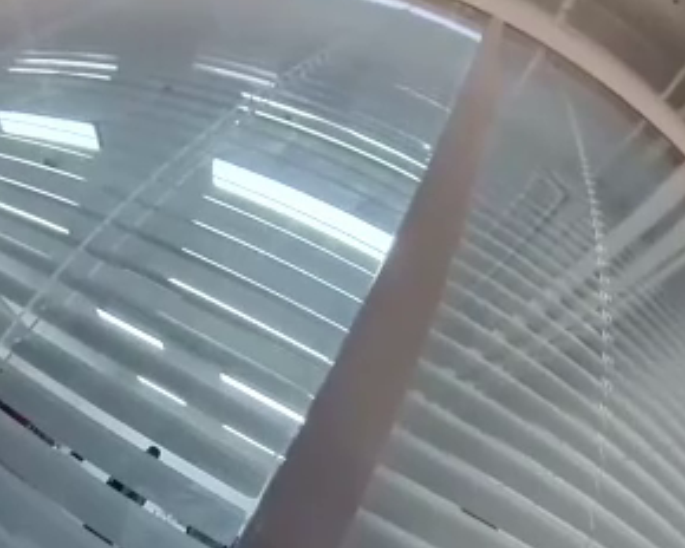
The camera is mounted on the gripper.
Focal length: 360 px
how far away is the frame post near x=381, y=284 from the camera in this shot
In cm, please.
17.8 centimetres.
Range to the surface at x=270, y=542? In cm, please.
9.6 centimetres.
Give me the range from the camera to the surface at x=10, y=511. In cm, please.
8.3 centimetres.
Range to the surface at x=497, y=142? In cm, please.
40.0 centimetres.
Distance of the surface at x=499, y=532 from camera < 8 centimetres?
No.
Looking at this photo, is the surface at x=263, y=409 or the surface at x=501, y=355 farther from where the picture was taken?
The surface at x=501, y=355.
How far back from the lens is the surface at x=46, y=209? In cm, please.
19.1 centimetres.
